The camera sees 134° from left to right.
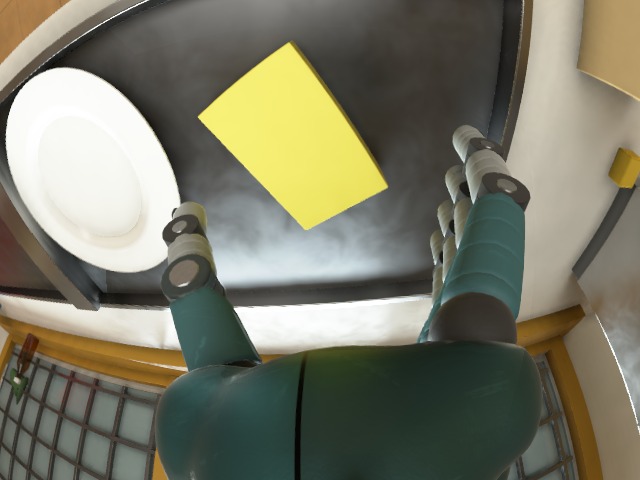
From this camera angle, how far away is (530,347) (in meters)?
0.524

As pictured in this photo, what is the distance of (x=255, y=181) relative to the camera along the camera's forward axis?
236 millimetres

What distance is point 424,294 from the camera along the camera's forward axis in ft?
1.078

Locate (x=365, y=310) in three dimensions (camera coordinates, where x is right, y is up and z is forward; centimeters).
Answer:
(7.0, -10.9, 41.0)

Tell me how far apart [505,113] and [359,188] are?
140 mm

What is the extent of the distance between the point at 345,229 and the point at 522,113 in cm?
22.0

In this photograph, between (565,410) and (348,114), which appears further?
(565,410)

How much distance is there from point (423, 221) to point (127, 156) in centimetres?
29.9

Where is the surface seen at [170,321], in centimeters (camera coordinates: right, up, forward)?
(-27.5, -15.0, 43.7)

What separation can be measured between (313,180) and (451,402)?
0.188m

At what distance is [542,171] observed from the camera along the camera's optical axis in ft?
0.776

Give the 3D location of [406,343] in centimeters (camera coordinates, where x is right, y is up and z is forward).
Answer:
(17.6, -21.0, 51.0)

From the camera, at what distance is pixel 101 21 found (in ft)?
0.339

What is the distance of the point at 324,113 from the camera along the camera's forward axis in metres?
0.167

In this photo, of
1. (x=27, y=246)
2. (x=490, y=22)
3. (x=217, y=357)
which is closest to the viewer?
(x=217, y=357)

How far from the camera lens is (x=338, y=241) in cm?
29.0

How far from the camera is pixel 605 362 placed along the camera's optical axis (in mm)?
438

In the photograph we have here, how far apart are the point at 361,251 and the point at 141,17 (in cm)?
30.9

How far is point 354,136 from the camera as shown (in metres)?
0.179

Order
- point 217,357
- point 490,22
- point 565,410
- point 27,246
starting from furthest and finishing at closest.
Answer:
point 565,410 → point 27,246 → point 490,22 → point 217,357

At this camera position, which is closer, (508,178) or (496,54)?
(508,178)

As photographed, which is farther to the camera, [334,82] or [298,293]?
[298,293]

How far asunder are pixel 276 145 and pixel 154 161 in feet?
0.363
